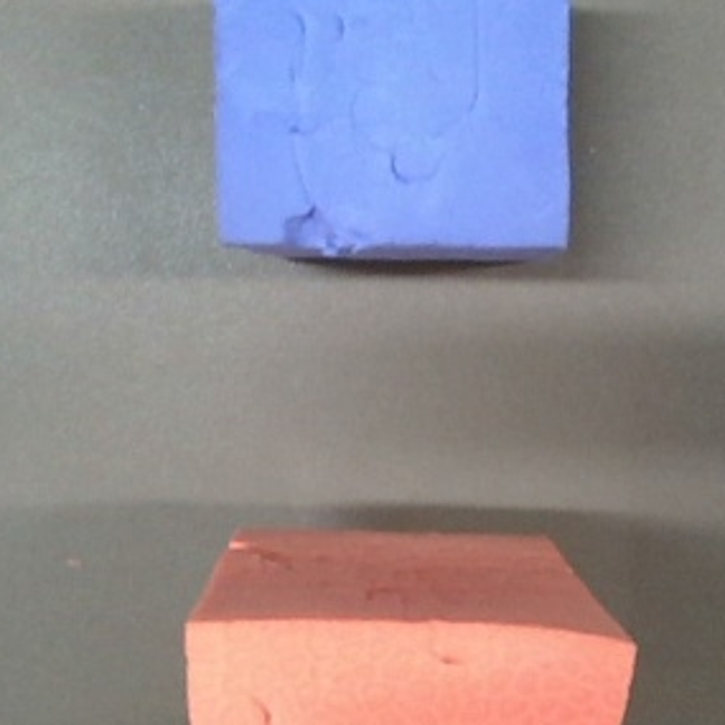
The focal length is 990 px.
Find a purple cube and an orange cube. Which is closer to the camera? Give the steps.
Purple cube: pixel (395, 72), depth ≈ 16.9 cm
Orange cube: pixel (408, 683), depth ≈ 13.9 cm
Compare the depths: 13.9 < 16.9
Closer to the camera: orange cube
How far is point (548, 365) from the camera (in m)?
0.232
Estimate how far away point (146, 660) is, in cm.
24.2
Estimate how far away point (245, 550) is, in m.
0.179
